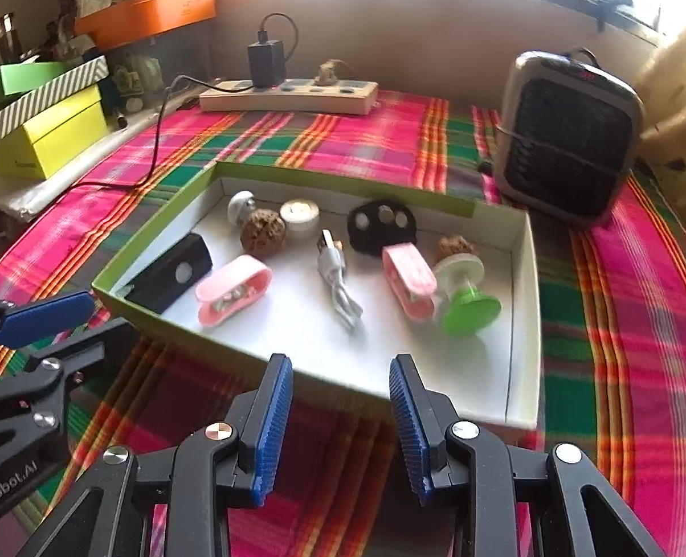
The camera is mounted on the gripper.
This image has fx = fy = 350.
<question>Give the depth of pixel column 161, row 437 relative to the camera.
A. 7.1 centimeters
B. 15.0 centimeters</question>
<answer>B.</answer>
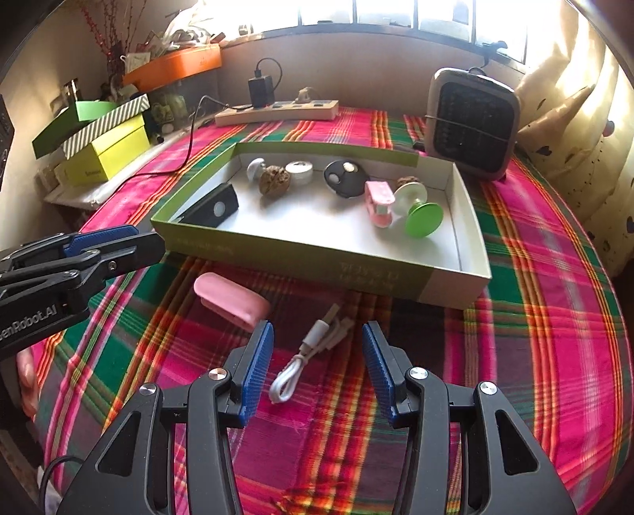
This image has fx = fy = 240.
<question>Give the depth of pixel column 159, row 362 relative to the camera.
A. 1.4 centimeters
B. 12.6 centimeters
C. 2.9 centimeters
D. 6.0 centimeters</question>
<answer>B.</answer>
